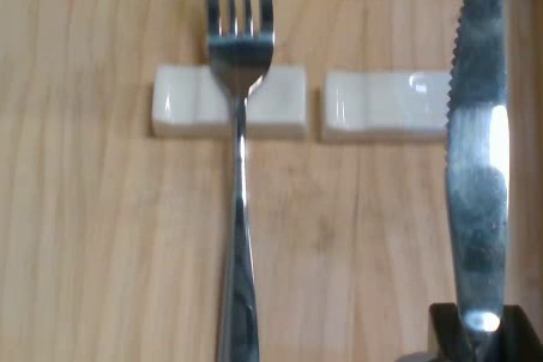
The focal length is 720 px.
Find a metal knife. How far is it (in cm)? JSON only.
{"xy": [478, 118], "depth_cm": 17.2}
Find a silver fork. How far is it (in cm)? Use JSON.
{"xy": [241, 54], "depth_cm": 34.9}
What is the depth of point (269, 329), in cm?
33.3
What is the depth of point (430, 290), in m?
0.343
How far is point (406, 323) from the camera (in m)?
0.338
